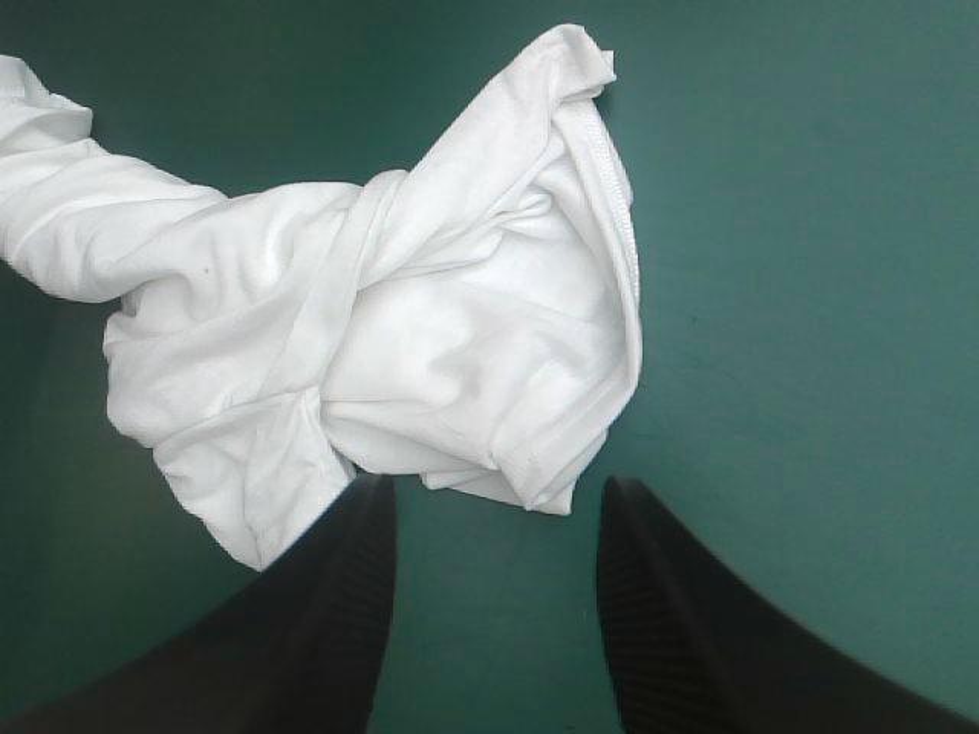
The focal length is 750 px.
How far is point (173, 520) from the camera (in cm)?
34.5
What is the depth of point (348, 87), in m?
0.37
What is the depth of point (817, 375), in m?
0.32
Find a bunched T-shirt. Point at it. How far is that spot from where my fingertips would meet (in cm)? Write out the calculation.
Where the fingertips would meet: at (495, 530), depth ≈ 12.2 cm
Bunched T-shirt: at (400, 321), depth ≈ 34.2 cm
Forward = object depth - fingertip depth = 34.2 - 12.2 = 22.0 cm
Right of the fingertips ≈ -4.1 cm
Down from the fingertips ≈ -3.7 cm
Total distance = √(forward² + right² + down²) = √(22.0² + (-4.1)² + (-3.7)²) = 22.7 cm
